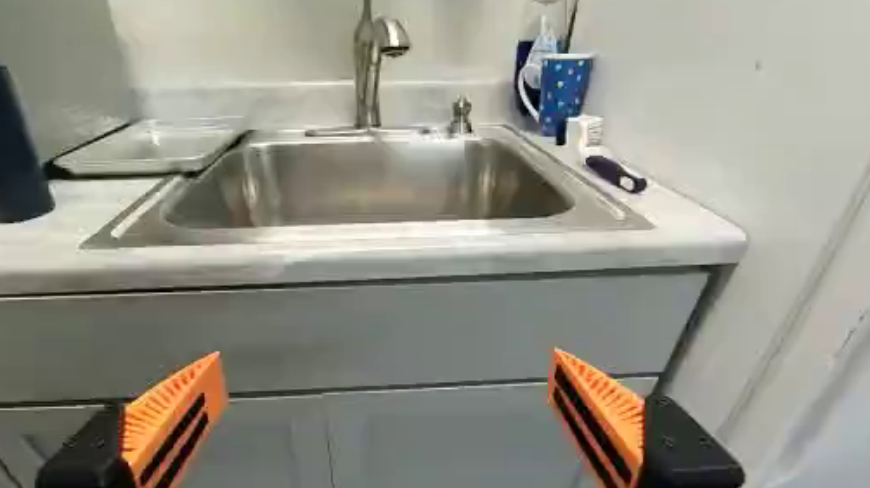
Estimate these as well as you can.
Question: If the blue dotted cup and the faucet were both pushed rightward across the camera's view, which of the faucet or the blue dotted cup would be in the lead?
Answer: The blue dotted cup

Question: If the blue dotted cup should be pushed away from the faucet, do the fingers go on its left or right side in the camera image?
Answer: Left

